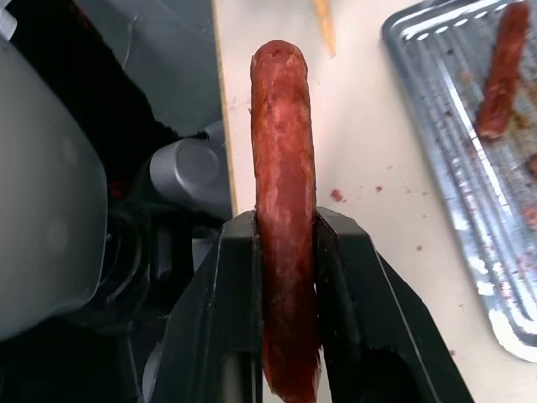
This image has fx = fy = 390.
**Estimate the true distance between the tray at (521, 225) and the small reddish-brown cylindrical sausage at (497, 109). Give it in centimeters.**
Around 6.8 cm.

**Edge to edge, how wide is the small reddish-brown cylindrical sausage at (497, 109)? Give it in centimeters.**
Around 1.6 cm across.

